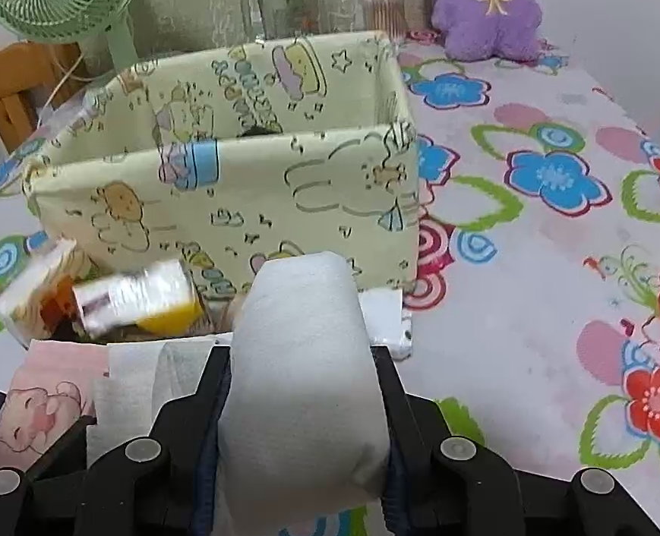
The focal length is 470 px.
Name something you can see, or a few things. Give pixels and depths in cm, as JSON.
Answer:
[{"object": "white soft roll", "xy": [302, 368], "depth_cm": 9.5}]

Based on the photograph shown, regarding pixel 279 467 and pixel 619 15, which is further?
pixel 619 15

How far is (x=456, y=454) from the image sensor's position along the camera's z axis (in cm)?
7.7

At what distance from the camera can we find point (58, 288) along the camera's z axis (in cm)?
18.9

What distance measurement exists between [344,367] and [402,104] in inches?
5.57

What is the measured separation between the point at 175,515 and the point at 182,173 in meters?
0.16

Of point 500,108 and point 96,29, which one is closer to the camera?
point 500,108

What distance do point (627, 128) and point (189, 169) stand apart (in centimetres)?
38.3

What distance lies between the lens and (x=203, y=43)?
63.5 centimetres

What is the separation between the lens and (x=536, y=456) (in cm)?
17.2

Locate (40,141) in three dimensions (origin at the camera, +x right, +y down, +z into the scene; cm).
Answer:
(-36.4, -15.7, 49.3)

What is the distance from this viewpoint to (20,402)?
4.86 inches

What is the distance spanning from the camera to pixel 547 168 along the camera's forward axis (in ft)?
1.04

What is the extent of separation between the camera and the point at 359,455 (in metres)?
0.08

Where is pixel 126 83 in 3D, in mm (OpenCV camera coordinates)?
(-146, -133, 295)

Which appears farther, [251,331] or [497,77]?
[497,77]

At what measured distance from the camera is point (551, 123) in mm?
367

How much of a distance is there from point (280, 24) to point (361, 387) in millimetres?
496
